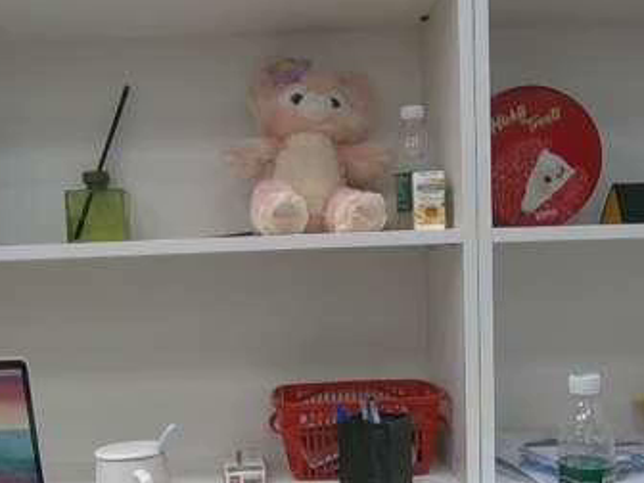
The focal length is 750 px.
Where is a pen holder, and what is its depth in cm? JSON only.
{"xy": [376, 451], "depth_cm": 90.8}
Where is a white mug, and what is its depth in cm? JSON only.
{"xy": [135, 466], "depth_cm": 84.3}
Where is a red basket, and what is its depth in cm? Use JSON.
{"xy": [303, 407], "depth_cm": 100.3}
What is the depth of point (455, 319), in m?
1.01
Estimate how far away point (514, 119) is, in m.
1.10
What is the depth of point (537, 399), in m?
1.21
